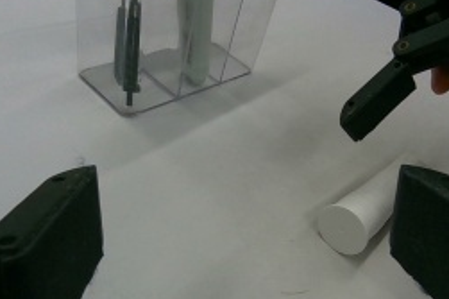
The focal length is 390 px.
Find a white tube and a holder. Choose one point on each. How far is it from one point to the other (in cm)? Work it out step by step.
White tube: pixel (351, 219), depth ~ 18.8 cm
Holder: pixel (176, 0), depth ~ 20.8 cm
Gap across the image ~ 14.4 cm
Depth gap = 20.8 - 18.8 = 2.0 cm
Straight-line distance = sqrt(gap across the image**2 + depth gap**2) = sqrt(14.4**2 + 2.0**2) = 14.5 cm
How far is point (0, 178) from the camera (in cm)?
18.8
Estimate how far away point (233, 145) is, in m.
0.245
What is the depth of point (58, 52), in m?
0.278
